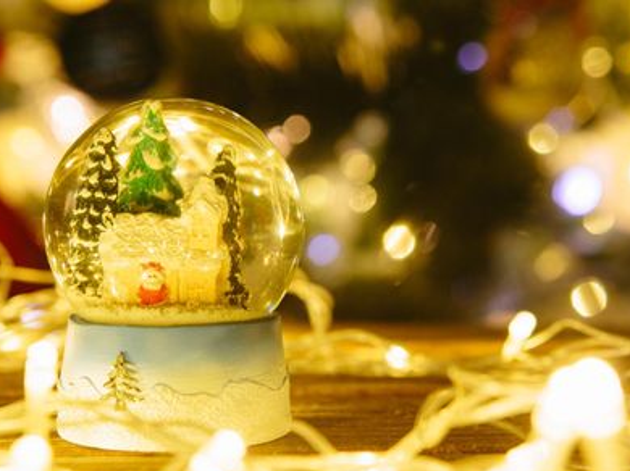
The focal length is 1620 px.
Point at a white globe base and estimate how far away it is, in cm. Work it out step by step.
Pixel: (173, 384)
Edge pixels: (58, 389), (288, 379)
Size in the image = √((288 − 58)² + (389 − 379)²) = 230 px
True size ≈ 6.0 cm
Distance = focal length × true size / size in the image = 1620 × 6.0 / 230 = 42.3 cm
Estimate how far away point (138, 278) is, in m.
0.43
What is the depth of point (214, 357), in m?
0.43
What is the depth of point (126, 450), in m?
0.42
